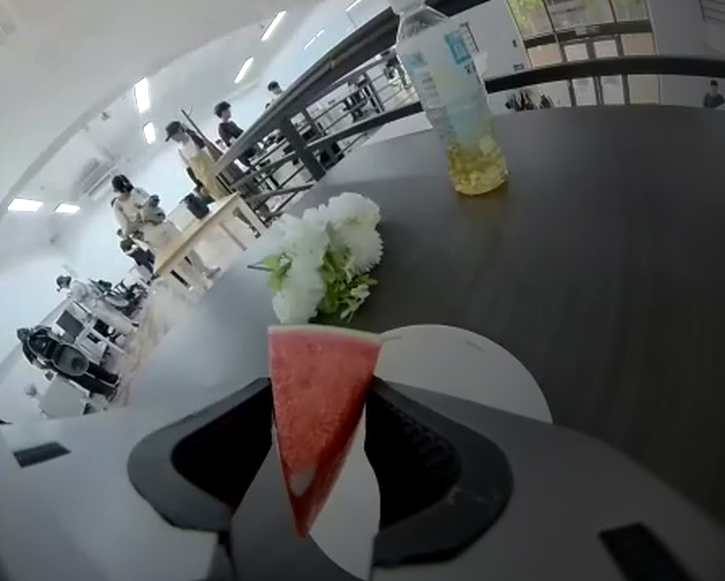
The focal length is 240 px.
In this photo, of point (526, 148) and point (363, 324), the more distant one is point (526, 148).
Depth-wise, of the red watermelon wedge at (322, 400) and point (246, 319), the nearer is the red watermelon wedge at (322, 400).
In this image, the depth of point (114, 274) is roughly 4.134 m.
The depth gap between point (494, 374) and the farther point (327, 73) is 0.391 m.
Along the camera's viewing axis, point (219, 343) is 0.290 m out.
